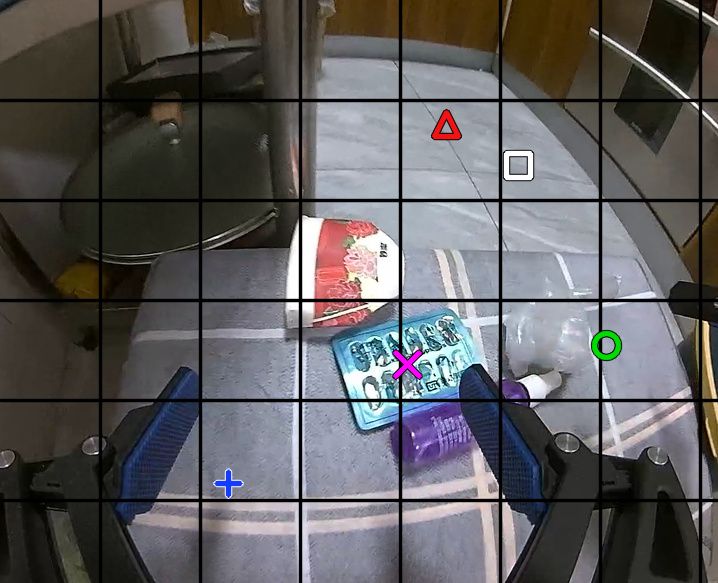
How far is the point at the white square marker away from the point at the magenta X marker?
roughly 31.7 inches
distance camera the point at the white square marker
Approximately 32.7 inches.
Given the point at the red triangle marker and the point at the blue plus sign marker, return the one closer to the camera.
Looks like the point at the blue plus sign marker.
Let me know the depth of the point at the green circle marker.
I'd say 10.5 inches.
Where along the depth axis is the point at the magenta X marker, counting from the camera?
It's 9.3 inches away.
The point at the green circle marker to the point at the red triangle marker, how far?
I get 32.5 inches.
